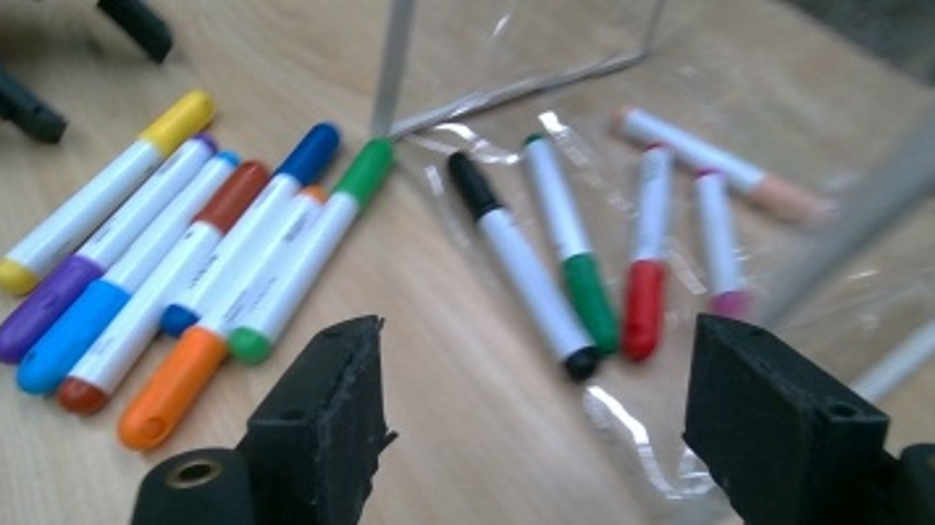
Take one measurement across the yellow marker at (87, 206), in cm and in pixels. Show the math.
True size ≈ 13.2 cm
Opposite edges: (1, 288), (206, 95)
Size in pixels = √((206 - 1)² + (288 - 95)²) = 282 px
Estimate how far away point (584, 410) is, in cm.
22.6
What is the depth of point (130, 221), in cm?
24.2
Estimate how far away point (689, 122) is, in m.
0.34
